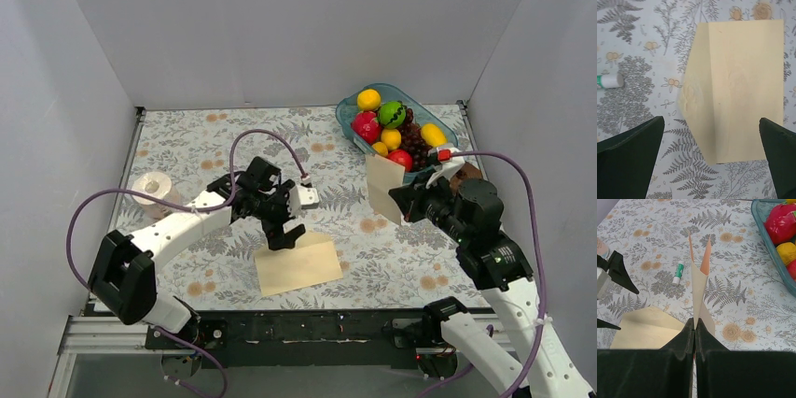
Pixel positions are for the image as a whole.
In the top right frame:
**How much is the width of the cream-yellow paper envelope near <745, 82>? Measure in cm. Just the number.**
16.0

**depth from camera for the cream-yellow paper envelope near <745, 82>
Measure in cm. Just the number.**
25.0

